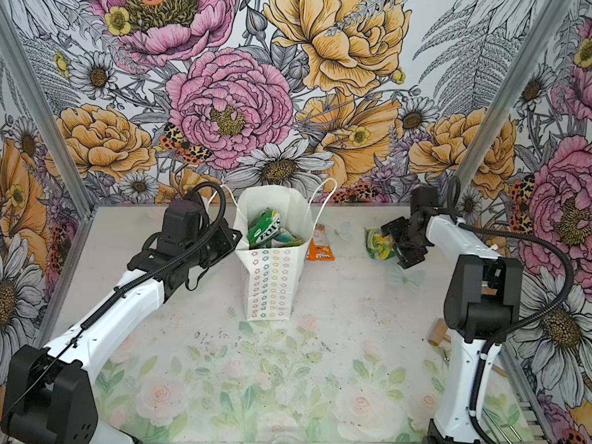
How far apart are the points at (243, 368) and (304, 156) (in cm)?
62.6
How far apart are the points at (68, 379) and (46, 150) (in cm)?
83.1
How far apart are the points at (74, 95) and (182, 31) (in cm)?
33.9
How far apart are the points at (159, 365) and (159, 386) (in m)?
0.050
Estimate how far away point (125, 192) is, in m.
1.239
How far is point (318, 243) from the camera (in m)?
1.108
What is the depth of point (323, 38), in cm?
87.9
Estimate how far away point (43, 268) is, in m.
1.032
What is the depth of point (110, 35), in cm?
87.3
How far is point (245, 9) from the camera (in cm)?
83.9
